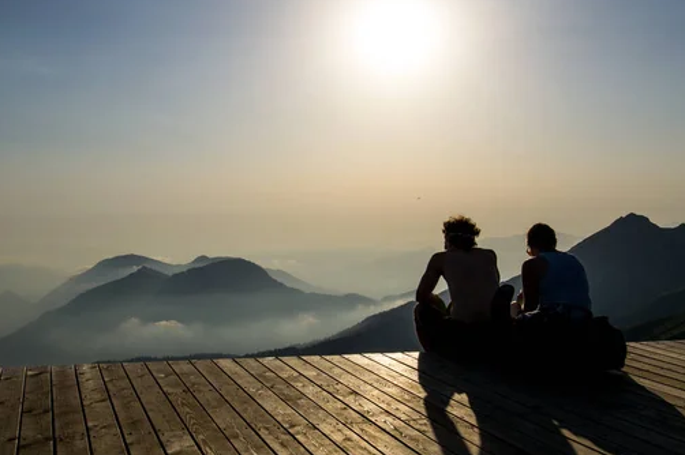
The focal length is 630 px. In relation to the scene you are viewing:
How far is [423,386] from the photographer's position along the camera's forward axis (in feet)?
22.3

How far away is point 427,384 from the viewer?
687 cm

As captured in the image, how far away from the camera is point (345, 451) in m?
4.79

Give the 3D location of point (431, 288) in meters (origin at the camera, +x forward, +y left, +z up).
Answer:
(8.02, -1.14, -0.78)

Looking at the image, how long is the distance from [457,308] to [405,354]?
1116mm

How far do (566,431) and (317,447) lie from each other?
2.13m

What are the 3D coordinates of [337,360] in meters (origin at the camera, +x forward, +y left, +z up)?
(8.28, 0.06, -1.75)

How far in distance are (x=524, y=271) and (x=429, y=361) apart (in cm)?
183

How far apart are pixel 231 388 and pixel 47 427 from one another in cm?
192

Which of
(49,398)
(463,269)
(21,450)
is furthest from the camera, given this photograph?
(463,269)

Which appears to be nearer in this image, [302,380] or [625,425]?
[625,425]

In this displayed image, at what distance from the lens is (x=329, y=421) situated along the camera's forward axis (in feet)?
18.3

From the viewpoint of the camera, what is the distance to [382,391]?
6.60 metres

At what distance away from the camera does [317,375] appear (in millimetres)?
7405

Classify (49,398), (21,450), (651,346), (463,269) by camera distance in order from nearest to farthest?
(21,450), (49,398), (463,269), (651,346)

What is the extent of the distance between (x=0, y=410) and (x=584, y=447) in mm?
5161

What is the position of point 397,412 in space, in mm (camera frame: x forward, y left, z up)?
(5842, -512, -1714)

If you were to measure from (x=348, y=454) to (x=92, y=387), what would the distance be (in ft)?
11.1

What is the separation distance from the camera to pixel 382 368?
7702 millimetres

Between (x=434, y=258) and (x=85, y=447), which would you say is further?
(x=434, y=258)

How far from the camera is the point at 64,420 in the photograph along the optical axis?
5.57 m

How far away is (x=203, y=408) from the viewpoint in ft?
19.7

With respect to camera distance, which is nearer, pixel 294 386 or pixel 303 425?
pixel 303 425
